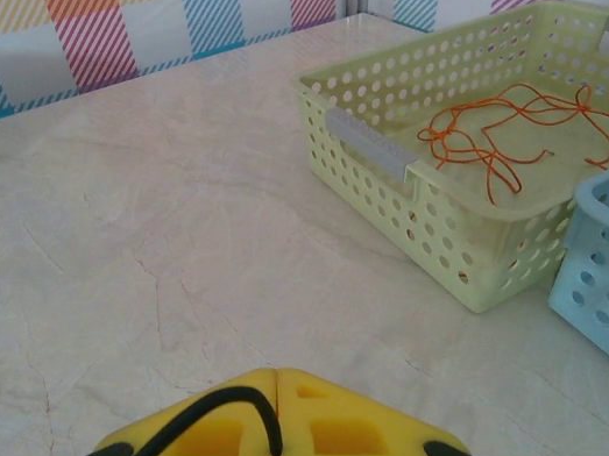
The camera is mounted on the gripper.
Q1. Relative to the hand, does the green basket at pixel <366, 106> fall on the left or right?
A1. right

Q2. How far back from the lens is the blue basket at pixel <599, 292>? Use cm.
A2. 22.3 cm

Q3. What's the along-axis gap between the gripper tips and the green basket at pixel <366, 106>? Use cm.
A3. 32.9 cm

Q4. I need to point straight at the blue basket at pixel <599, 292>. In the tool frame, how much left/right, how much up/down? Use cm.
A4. right: 16.0 cm, down: 5.7 cm

